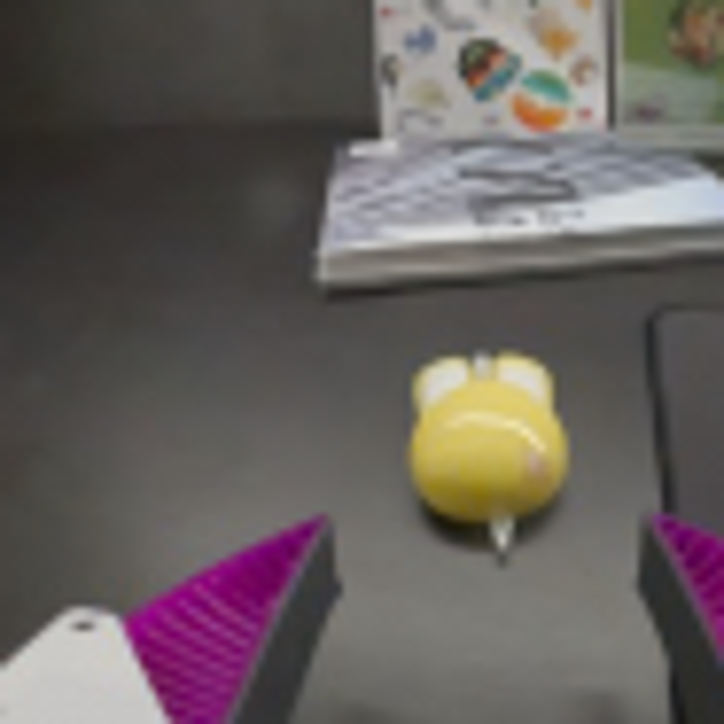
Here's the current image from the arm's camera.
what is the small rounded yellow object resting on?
the dark grey surface
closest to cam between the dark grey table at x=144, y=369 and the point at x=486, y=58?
The dark grey table
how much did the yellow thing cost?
can't tell from the photo
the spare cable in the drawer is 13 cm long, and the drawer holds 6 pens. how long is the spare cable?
13 cm
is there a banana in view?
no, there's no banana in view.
